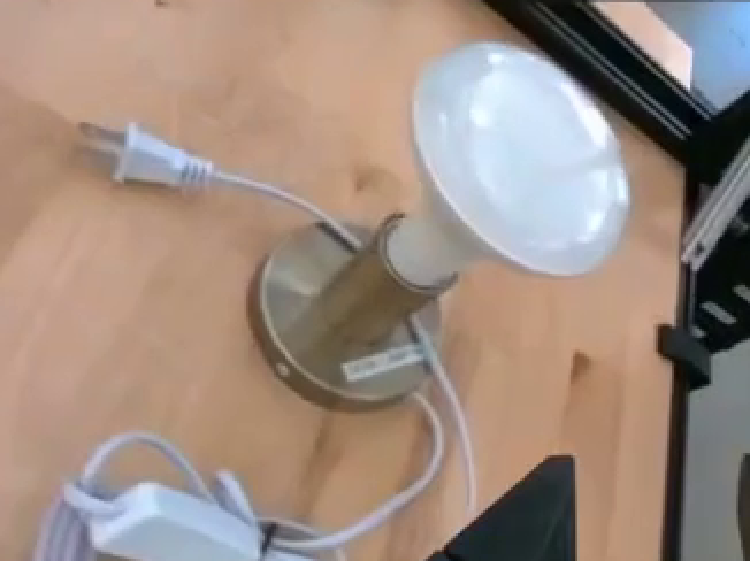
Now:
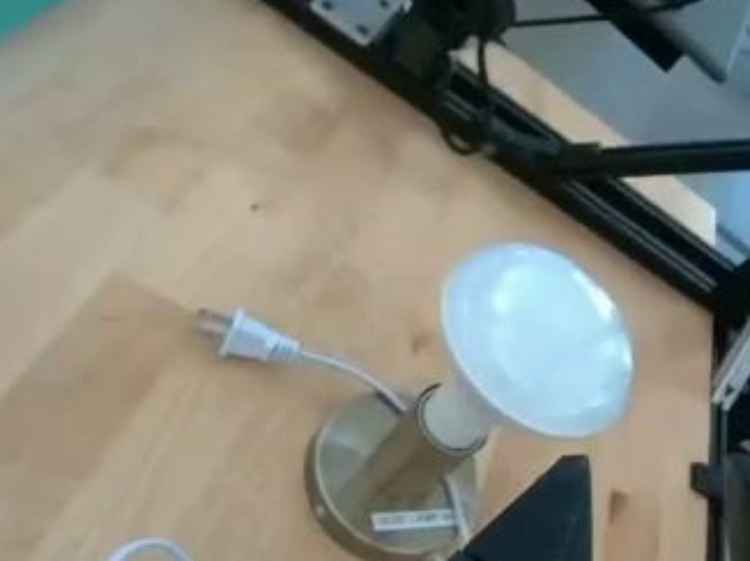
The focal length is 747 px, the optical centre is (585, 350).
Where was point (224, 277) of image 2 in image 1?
[124, 86]
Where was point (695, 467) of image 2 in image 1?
[662, 330]
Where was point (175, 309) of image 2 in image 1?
[58, 122]
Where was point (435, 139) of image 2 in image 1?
out of view
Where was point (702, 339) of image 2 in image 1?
[674, 193]
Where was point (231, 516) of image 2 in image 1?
[147, 369]
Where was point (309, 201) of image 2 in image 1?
[227, 0]
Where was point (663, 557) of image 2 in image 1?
[626, 420]
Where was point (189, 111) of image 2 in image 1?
out of view
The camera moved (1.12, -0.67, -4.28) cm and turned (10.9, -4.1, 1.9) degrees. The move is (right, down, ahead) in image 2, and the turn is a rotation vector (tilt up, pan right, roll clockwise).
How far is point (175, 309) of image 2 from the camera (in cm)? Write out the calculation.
Match in image 1: (58, 122)
Lens distortion: too large to triangulate
Depth ~ 39.9 cm
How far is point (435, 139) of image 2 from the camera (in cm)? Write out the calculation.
Match in image 1: out of view, so can't triangulate
Depth ~ 61.7 cm
